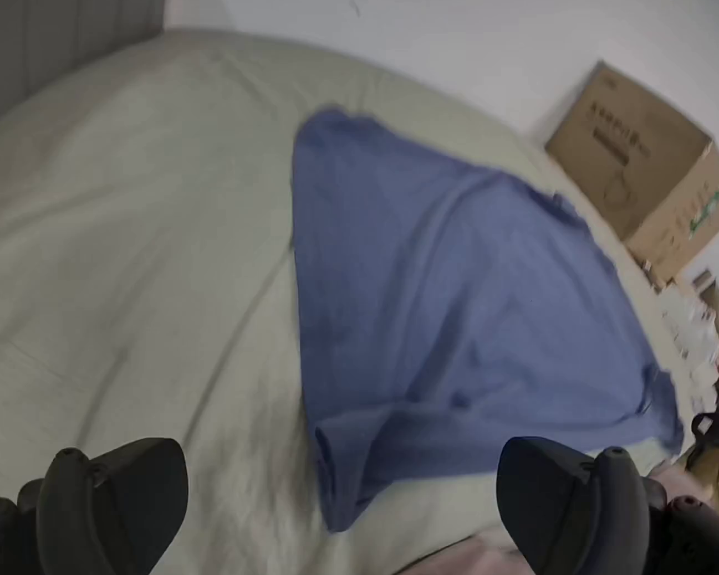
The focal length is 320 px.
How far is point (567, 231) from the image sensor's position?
20.09 inches

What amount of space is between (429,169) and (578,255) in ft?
1.006

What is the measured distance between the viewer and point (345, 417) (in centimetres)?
17.4

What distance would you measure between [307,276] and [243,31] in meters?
0.980

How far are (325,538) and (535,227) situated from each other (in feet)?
1.617

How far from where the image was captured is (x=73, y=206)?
0.185 m

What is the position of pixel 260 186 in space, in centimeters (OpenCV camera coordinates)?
(-9.1, -9.5, 27.5)

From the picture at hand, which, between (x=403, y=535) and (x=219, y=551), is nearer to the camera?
(x=219, y=551)

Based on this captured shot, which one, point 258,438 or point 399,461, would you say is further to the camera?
point 399,461

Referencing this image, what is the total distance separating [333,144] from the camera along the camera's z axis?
1.200 ft

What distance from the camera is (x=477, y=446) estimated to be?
196mm

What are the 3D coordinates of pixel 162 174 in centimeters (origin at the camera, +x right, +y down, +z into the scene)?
(-17.9, -10.6, 24.0)

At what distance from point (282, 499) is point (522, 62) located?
1.369 m

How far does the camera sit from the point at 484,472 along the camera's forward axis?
191 millimetres

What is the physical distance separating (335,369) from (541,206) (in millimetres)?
532

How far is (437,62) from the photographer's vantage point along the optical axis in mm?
903

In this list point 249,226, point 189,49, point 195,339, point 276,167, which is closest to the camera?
point 195,339

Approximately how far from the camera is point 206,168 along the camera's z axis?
0.264 meters

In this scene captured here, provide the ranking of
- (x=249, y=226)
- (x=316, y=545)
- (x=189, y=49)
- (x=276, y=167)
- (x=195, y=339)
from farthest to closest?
(x=189, y=49)
(x=276, y=167)
(x=249, y=226)
(x=195, y=339)
(x=316, y=545)

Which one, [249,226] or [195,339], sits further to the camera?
[249,226]

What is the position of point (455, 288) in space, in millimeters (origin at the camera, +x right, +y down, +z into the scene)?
(90, 1, 287)

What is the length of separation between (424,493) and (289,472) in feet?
0.285

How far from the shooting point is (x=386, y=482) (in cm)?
16.4
